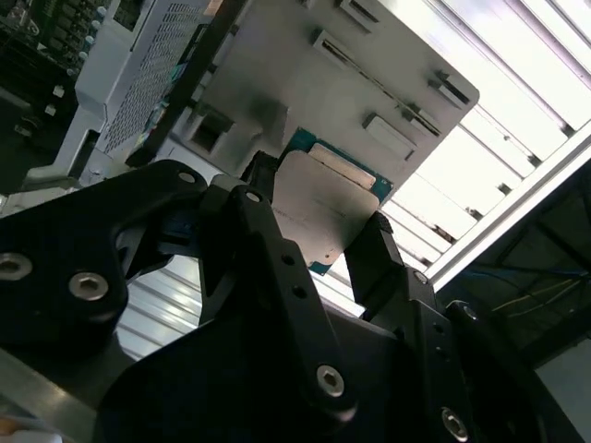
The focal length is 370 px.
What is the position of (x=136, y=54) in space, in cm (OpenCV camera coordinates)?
(-8.1, -8.4, 18.6)

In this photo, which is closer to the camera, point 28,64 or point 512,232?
point 28,64

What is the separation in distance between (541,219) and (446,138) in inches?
45.54

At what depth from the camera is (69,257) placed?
6.6 cm

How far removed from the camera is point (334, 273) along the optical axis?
448 mm

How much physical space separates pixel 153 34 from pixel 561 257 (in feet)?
5.254

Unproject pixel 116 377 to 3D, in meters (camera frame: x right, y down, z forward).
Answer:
(-0.030, 0.027, 0.061)

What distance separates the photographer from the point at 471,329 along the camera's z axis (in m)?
0.107

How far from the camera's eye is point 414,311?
0.100 meters

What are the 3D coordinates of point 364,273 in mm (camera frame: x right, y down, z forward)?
(27, 21, 139)

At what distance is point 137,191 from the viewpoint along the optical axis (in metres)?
0.092

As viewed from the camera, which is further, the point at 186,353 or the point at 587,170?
the point at 587,170

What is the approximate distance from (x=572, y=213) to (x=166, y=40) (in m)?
1.481

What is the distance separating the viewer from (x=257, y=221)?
0.324 feet

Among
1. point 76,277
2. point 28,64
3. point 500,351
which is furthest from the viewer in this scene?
point 28,64

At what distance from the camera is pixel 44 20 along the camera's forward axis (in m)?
0.304

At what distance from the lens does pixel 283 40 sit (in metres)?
0.320

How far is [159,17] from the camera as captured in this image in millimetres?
184

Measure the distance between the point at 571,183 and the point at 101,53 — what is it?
1446 mm

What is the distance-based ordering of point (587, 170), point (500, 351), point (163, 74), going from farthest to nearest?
1. point (587, 170)
2. point (163, 74)
3. point (500, 351)

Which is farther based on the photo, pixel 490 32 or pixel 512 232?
pixel 512 232

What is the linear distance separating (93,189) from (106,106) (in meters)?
0.130

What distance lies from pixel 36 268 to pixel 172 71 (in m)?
0.260
